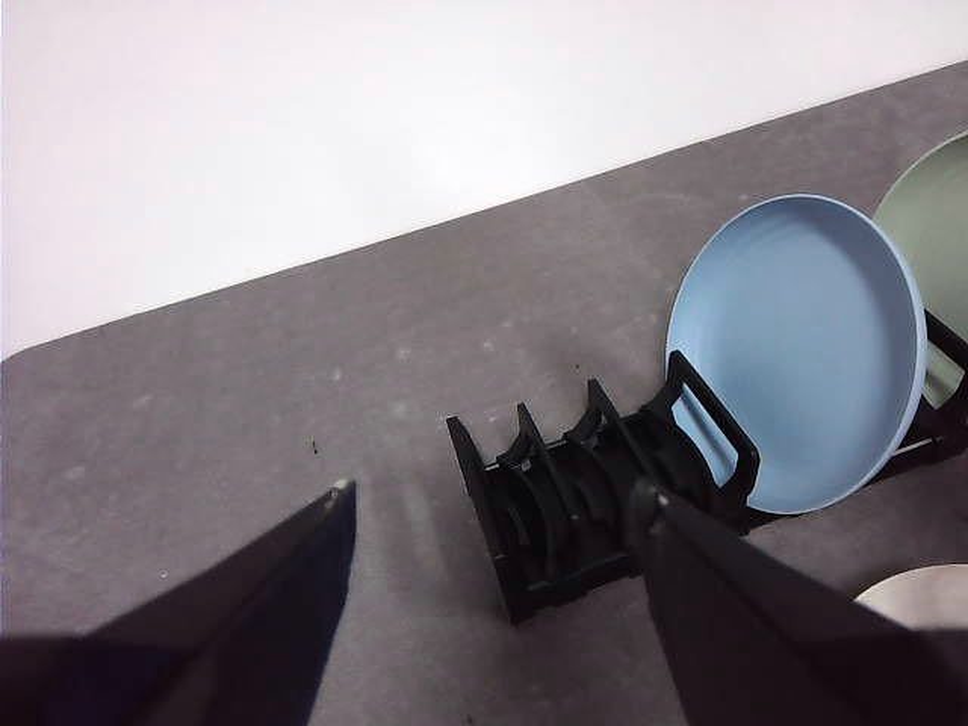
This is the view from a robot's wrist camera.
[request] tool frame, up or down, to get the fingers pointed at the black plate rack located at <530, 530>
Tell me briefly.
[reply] Shift down.
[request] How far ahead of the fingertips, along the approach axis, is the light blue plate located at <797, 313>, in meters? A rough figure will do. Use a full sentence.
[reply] The fingertips would come level with the light blue plate located at <797, 313> after a forward move of 0.33 m.
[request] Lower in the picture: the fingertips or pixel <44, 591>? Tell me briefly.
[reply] In the picture, pixel <44, 591> appears lower than the fingertips.
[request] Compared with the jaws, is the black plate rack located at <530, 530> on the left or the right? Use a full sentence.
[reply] Compared with the jaws, the black plate rack located at <530, 530> is off to the right.
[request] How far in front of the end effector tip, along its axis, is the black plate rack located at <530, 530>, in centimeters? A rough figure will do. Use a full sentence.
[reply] To be level with the black plate rack located at <530, 530>, the gripper must still advance 29 cm.
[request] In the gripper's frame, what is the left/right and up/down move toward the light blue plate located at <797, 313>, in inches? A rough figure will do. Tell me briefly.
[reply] Move the gripper 8 in right and 2 in down.
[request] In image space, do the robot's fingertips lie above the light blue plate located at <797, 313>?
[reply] No.
